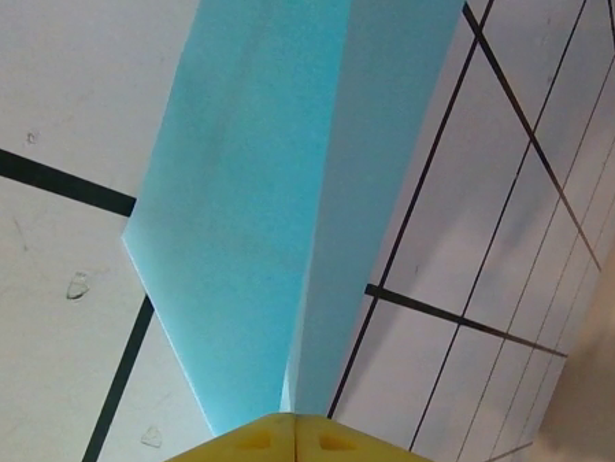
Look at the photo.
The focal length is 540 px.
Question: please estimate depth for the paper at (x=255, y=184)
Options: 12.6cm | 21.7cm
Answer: 12.6cm

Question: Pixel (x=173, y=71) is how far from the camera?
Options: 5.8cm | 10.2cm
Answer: 10.2cm

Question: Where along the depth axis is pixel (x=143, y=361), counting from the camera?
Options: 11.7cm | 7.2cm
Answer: 11.7cm

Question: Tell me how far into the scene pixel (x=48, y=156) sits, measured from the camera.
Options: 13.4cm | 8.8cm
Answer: 8.8cm

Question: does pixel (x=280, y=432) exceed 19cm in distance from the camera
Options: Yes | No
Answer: No

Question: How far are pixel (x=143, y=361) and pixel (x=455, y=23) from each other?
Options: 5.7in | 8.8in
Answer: 5.7in

